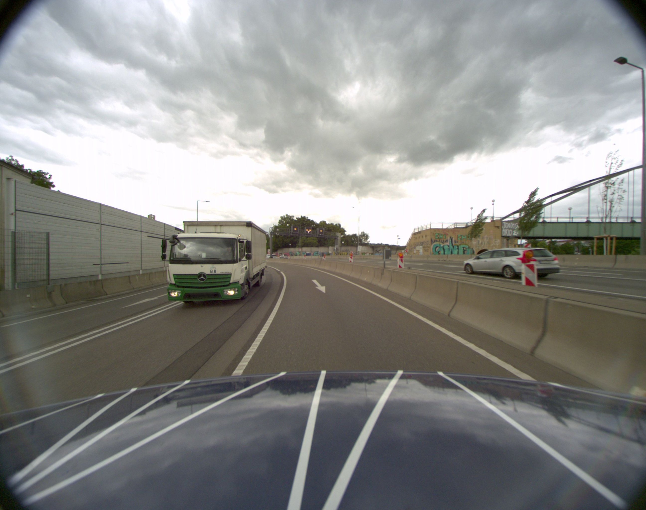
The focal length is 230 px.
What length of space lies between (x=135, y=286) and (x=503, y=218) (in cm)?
4819

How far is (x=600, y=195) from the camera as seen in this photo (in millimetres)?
14765

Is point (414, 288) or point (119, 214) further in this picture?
point (119, 214)

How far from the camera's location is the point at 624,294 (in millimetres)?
7250

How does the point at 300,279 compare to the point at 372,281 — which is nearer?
the point at 372,281

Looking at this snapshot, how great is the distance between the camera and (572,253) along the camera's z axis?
8.74 metres

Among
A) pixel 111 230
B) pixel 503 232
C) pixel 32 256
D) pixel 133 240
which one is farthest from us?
pixel 503 232

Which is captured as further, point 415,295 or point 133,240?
point 133,240

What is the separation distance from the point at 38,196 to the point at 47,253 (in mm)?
2830

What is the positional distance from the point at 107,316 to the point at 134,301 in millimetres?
2892

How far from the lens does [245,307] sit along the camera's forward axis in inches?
302

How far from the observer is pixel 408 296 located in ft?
24.5

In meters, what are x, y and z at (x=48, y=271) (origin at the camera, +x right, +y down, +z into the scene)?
(-12.04, 0.62, 9.91)

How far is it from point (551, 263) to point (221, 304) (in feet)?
40.7

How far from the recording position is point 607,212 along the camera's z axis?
14.8 meters

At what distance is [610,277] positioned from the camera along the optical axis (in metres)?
10.6

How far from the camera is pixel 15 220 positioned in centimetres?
875

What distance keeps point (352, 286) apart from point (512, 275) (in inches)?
293

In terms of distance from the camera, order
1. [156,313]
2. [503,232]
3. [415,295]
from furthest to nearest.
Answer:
[503,232], [156,313], [415,295]

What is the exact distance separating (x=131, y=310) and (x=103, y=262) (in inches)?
292

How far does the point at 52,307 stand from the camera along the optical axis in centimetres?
876

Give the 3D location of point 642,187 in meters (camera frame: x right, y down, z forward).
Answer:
(17.59, -3.89, 12.55)

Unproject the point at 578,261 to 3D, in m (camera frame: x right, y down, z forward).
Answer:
(9.59, 0.14, 8.57)
